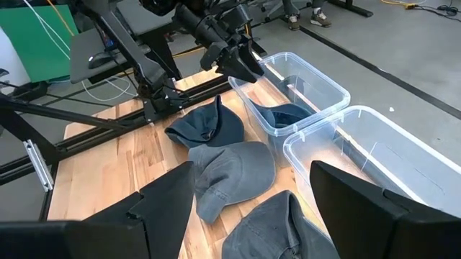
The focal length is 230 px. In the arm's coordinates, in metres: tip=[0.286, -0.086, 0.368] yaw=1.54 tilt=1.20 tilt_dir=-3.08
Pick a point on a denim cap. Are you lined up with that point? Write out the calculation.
Denim cap: at (234, 166)
Where the gripper would land, going straight down: below the picture
Gap right in the picture: about -0.084 m
Gap up in the picture: about 0.248 m
Picture right, in the arm's axes = (cos(yaw), sin(yaw)) = (cos(1.54), sin(1.54)) = (0.031, 1.000)
Picture up, in the arm's axes = (-sin(yaw), cos(yaw)) = (-1.000, 0.031)
Move = gap right * picture right + gap up * picture up = -0.084 * (0.031, 1.000) + 0.248 * (-1.000, 0.031) = (-0.251, -0.076) m
New position = tip + move = (0.286, -0.086) + (-0.251, -0.076) = (0.035, -0.162) m
Length of the move = sqrt((-0.251)^2 + (-0.076)^2) = 0.262 m
Lined up (within 0.02 m)? 0.262 >= 0.02, so no
